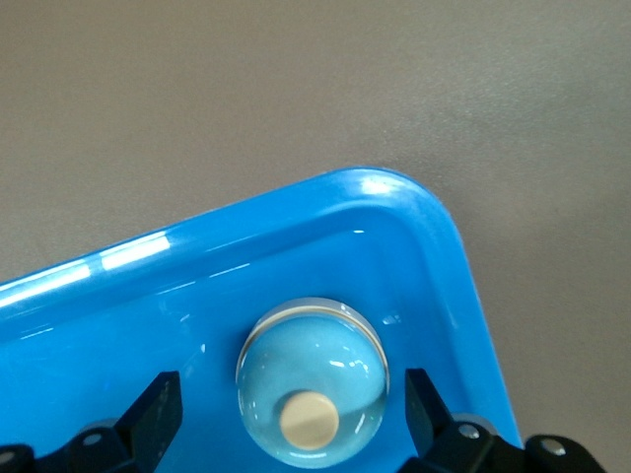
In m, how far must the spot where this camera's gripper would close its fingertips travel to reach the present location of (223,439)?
0.046

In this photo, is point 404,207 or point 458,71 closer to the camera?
point 404,207

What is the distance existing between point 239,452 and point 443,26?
0.207 meters

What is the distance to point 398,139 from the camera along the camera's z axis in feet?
0.529

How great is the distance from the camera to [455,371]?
0.139 meters

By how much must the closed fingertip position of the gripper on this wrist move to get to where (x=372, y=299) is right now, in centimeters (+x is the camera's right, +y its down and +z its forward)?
(3.4, -3.3, 0.1)

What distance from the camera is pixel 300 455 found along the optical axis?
13.5cm

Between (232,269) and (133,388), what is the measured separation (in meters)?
0.072

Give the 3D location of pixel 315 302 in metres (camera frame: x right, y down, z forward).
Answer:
(-0.001, 0.027, 0.159)

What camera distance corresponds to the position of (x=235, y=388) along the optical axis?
0.170m

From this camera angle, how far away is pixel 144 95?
0.162 meters

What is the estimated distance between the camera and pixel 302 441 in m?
0.127

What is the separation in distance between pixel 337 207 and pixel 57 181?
127 mm

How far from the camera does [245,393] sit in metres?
0.140

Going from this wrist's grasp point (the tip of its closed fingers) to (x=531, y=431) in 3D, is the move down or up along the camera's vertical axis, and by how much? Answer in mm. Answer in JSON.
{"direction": "down", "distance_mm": 28}

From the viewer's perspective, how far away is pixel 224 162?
0.538 ft

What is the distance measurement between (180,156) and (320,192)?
71 mm

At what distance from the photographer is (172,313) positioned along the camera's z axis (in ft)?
0.549

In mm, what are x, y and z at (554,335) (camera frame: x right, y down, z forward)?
(105, 43, 167)

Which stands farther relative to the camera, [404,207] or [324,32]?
[324,32]

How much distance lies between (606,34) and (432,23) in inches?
2.81

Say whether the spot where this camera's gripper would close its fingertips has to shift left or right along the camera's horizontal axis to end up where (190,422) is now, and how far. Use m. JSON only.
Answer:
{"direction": "left", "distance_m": 0.047}

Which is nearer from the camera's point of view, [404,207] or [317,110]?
[404,207]

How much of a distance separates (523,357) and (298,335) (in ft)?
0.341

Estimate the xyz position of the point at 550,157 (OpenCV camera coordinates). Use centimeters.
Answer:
(9.9, -3.4, 16.0)
